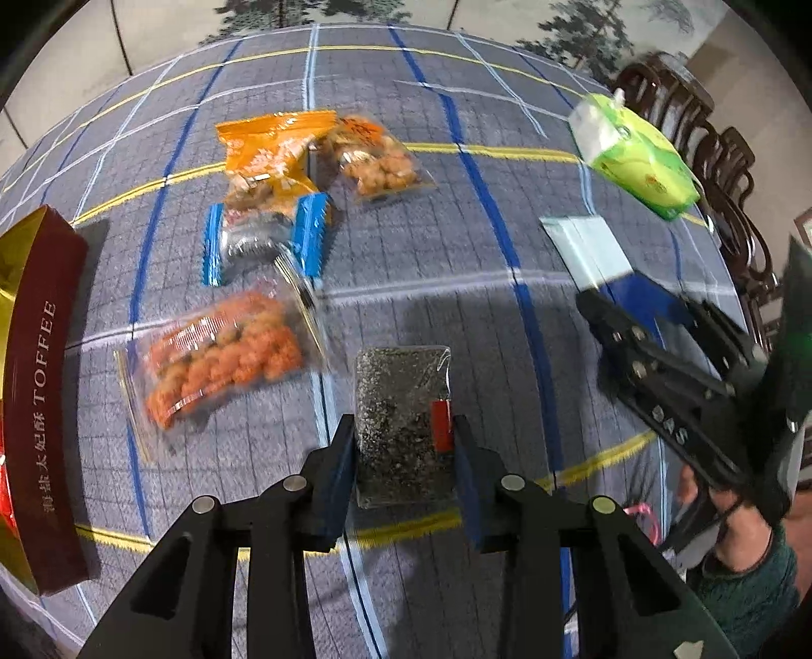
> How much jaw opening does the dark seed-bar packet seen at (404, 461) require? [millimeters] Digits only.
29
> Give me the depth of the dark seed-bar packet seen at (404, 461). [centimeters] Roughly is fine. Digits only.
10
